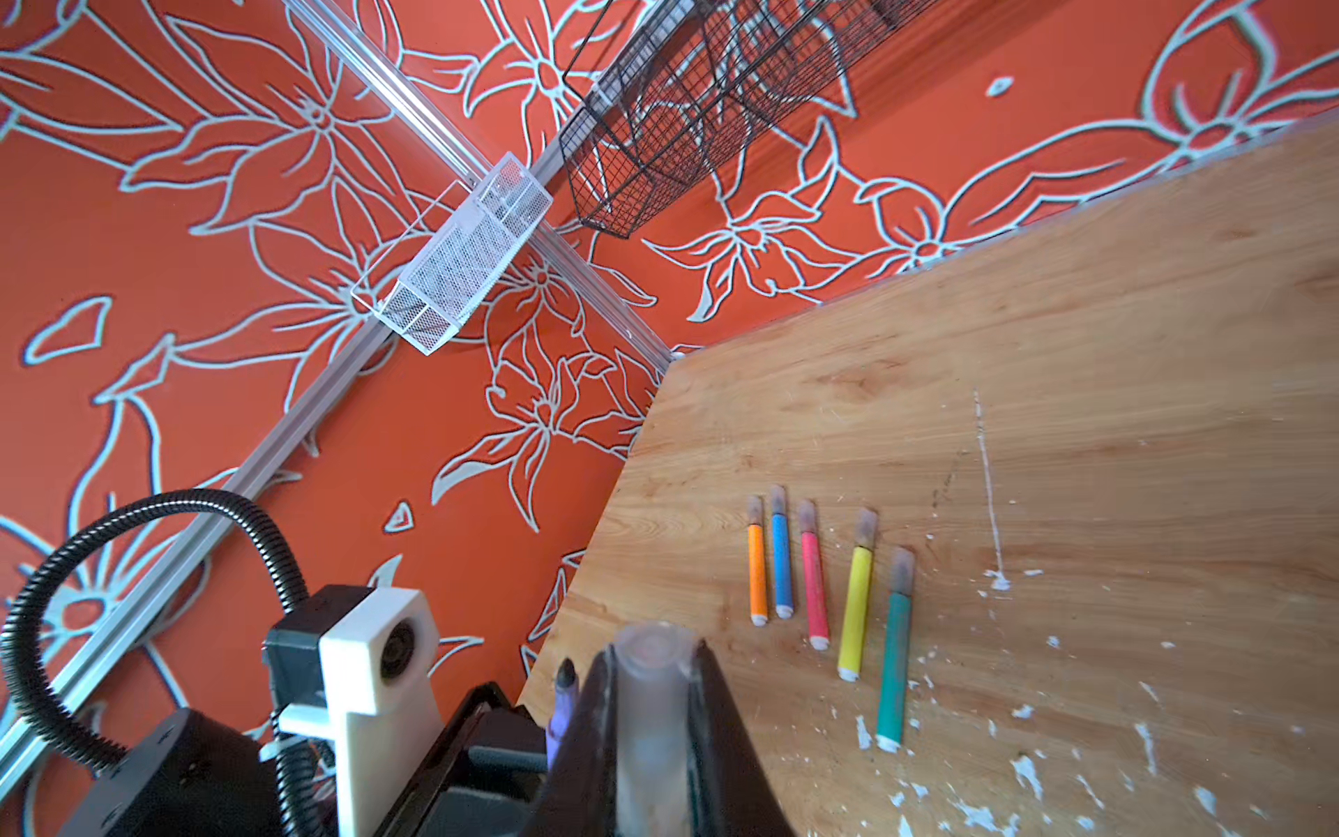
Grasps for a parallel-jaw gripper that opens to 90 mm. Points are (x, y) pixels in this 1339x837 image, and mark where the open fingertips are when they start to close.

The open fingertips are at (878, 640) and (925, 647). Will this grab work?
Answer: Yes

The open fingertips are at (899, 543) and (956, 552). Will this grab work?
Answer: No

